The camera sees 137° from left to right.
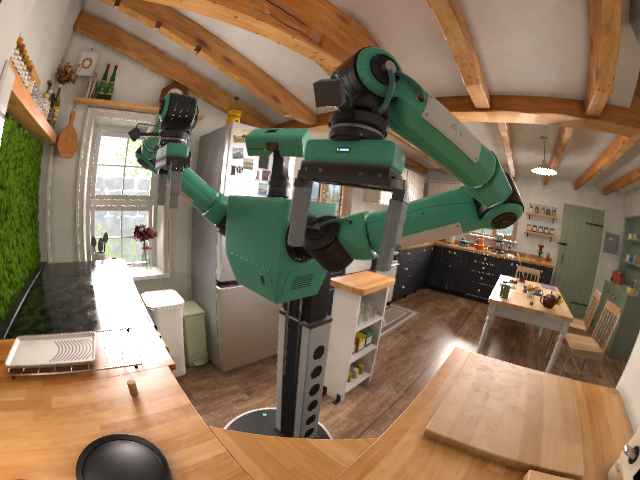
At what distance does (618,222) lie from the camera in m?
2.61

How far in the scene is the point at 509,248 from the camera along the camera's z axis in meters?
4.21

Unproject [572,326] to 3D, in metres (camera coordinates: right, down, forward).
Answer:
(2.853, 0.978, 1.942)

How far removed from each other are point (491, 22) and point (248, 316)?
2.39 metres

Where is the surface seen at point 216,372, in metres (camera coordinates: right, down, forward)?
(-0.846, 1.083, 1.888)

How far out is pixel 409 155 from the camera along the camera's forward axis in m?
4.45

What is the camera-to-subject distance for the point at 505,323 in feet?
10.58

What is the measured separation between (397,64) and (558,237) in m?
5.39

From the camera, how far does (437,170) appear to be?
520.9cm

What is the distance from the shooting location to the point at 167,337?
1610 mm

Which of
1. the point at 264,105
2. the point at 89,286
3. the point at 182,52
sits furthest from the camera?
the point at 264,105

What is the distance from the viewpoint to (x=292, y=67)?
1.54 meters

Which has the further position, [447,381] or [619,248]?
[619,248]

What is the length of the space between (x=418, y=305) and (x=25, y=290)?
14.761 feet

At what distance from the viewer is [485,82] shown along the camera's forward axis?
1072mm

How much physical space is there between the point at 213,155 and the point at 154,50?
3.546 feet

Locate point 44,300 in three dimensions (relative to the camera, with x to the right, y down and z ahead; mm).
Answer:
(-1262, 277, 732)

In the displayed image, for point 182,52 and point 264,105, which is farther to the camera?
point 264,105

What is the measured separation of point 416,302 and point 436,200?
3998mm

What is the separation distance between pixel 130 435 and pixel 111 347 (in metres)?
0.40

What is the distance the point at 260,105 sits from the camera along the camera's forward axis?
2168 millimetres

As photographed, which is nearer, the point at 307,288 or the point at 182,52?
the point at 307,288

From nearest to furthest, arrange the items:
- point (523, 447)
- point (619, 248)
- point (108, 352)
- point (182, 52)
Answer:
point (523, 447), point (108, 352), point (182, 52), point (619, 248)
